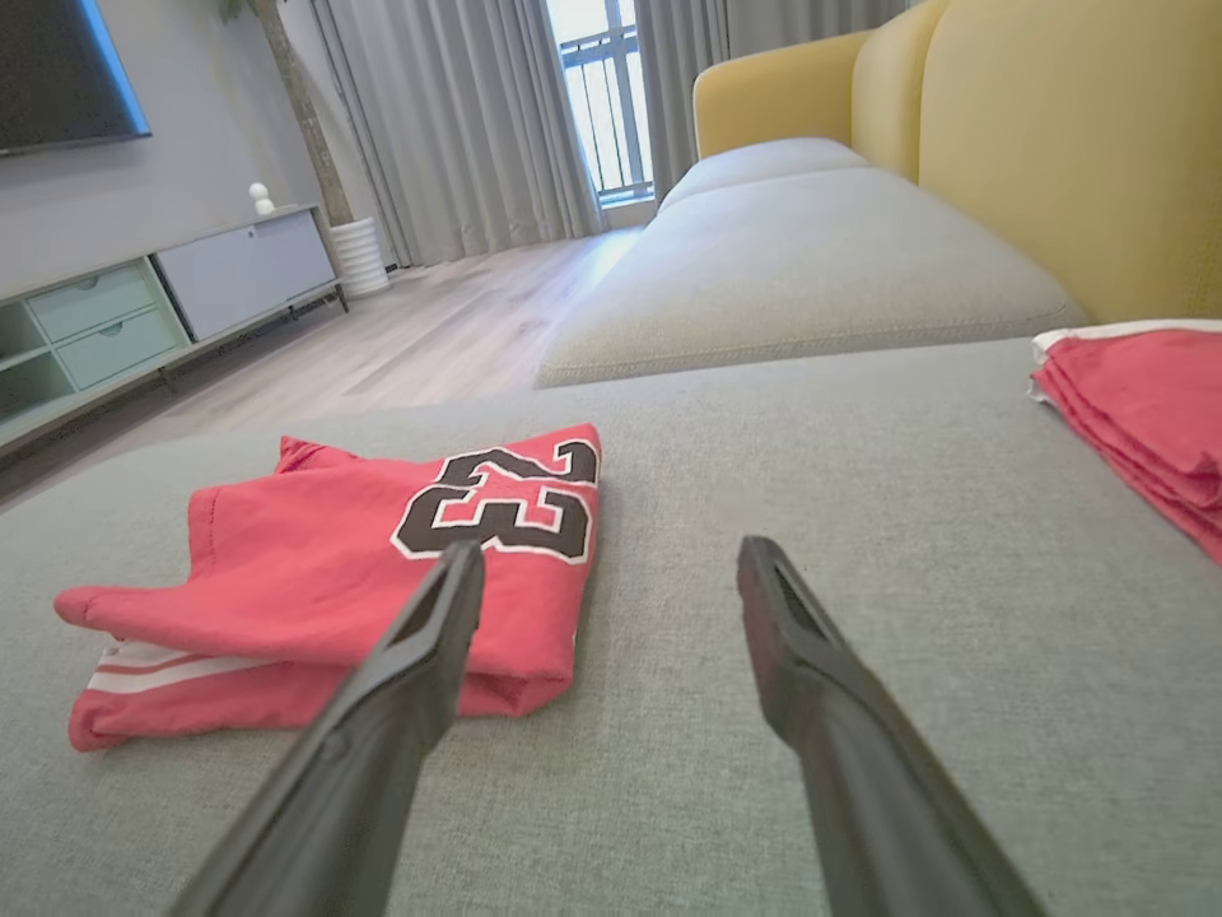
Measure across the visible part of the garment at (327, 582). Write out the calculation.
Actual size ≈ 21.5 cm
Endpoints: (54, 604), (593, 561)
Size in the image = √((593 − 54)² + (604 − 561)²) = 541 px
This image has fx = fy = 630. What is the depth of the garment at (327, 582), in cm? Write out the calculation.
Depth = focal length × actual size ÷ size in the image = 630 × 21.5 ÷ 541 = 25.0 cm
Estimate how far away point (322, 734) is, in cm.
6.8
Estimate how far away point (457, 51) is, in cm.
329.3
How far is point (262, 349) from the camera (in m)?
2.636
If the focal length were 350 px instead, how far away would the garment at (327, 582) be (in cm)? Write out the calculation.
Depth = focal length × actual size ÷ size in the image = 350 × 21.5 ÷ 541 = 13.9 cm
